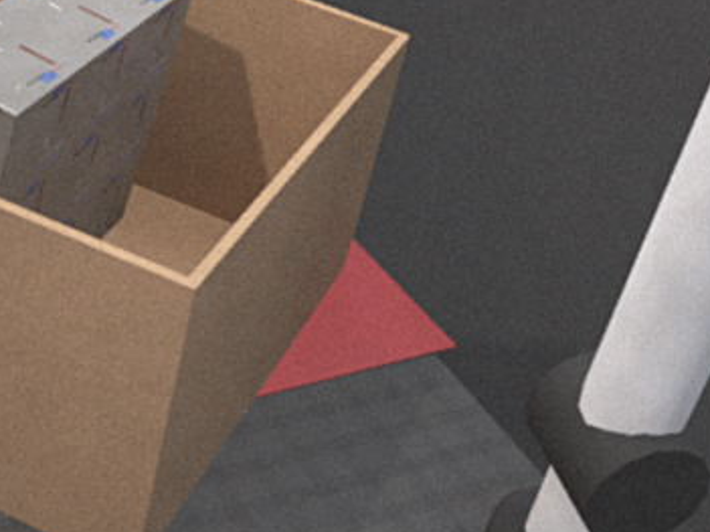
(1) What's the camera depth reading for the surface at <369, 237>? (Unit: mm)
Solution: approximately 1383 millimeters
(2) Verify: the surface at <369, 158> has smaller depth from the camera than the surface at <98, 504>.
Solution: no
(3) Which one is farther, camera-wise: the surface at <587, 433> or the surface at <500, 100>?
Solution: the surface at <500, 100>
(4) depth of the surface at <217, 197>
(Unit: mm)
Solution: approximately 898 millimeters
